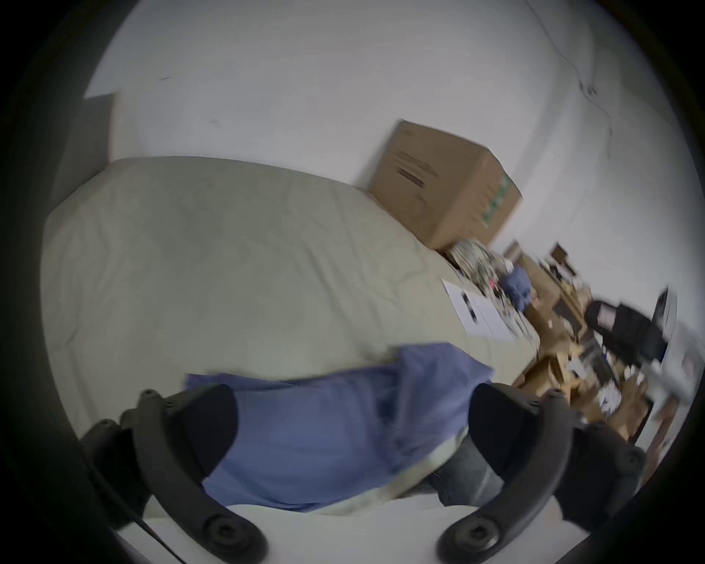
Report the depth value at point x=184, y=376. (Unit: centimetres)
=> Close to 17.2 cm.
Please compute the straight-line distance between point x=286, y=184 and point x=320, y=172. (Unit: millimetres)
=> Close to 383 mm.
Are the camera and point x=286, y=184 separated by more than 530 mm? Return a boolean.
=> True
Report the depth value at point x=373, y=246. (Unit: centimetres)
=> I'd say 61.0 cm.
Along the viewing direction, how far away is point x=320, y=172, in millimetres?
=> 1030 mm.
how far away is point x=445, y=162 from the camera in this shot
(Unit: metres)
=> Estimated at 0.744 m.
